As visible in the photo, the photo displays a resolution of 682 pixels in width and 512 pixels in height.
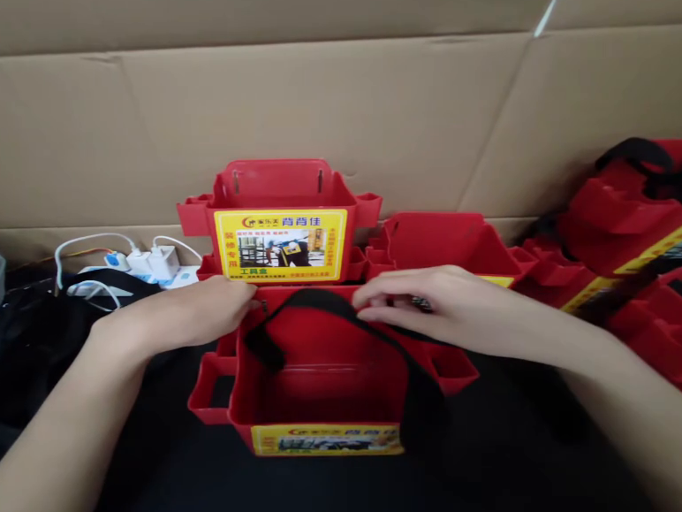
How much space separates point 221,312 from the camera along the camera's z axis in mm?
183

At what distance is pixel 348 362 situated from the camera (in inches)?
12.90

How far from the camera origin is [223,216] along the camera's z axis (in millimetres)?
246

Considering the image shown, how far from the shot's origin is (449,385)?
0.250 metres

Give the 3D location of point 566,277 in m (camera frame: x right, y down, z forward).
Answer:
(0.271, 0.033, 0.419)

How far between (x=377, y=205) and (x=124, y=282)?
405mm

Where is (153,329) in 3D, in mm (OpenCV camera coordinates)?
(-107, 56, 148)

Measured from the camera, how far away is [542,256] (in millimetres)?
451

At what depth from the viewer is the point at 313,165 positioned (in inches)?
13.39

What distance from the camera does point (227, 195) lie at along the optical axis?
0.329 m

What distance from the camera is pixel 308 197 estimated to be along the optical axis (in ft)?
1.177

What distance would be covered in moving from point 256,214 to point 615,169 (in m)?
0.405

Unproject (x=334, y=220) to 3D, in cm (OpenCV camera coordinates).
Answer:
(-0.7, -4.6, 27.5)

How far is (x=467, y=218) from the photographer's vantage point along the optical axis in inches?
17.54

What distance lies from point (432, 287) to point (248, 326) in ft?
0.504

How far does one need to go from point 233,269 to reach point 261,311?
0.231 feet

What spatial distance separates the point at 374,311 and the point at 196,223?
192 mm
